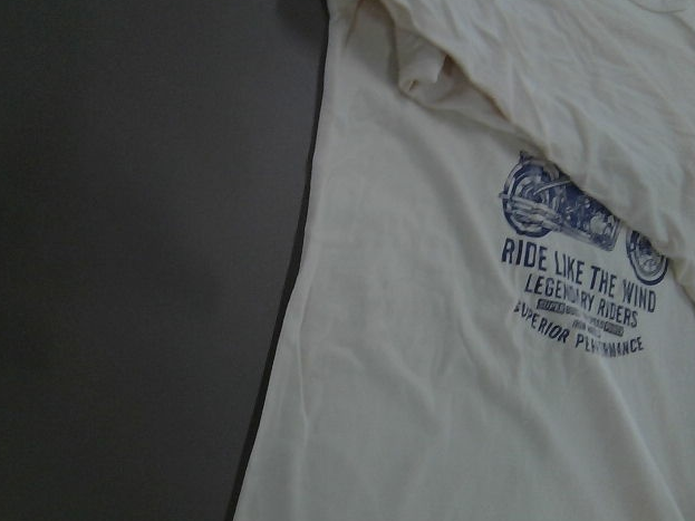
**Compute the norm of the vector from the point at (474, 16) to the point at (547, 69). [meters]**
0.064m

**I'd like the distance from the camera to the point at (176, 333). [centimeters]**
24.3cm

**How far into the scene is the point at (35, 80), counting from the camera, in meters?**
0.221m

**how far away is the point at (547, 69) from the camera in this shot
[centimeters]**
35.0cm

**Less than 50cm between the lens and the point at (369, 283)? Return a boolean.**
true

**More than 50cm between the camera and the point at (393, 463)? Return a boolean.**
false

